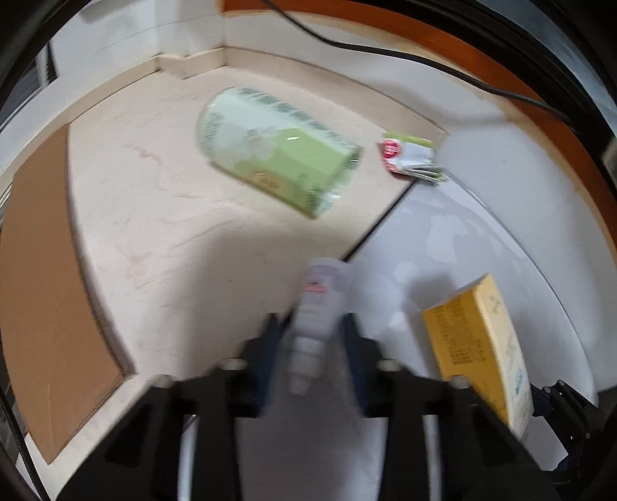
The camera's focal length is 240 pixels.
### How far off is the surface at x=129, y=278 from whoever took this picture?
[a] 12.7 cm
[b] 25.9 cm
[a] 12.7 cm

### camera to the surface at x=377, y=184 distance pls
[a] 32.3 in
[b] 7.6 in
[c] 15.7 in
[b] 7.6 in

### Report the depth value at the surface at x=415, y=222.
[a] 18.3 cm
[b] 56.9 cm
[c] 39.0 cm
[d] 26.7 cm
[a] 18.3 cm

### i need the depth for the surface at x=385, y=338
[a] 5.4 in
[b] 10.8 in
[a] 5.4 in

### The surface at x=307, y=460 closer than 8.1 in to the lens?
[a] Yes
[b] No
[a] Yes

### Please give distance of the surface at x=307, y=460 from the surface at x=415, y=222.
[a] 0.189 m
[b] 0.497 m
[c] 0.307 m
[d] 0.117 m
[a] 0.189 m

